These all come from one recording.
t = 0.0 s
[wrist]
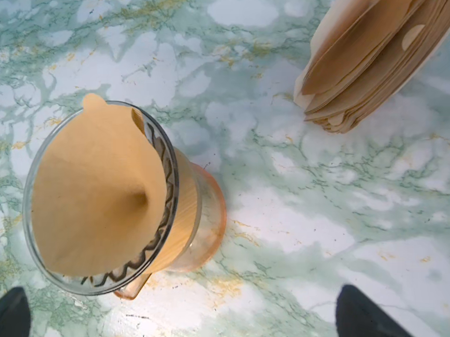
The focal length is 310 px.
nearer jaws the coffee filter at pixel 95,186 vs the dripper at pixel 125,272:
dripper
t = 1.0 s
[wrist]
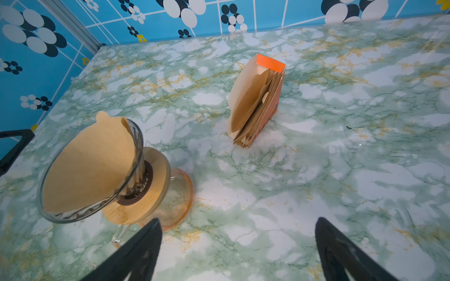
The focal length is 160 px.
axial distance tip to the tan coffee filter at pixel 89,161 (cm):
10.1
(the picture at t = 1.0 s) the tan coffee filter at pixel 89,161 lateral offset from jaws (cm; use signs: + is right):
-18.1
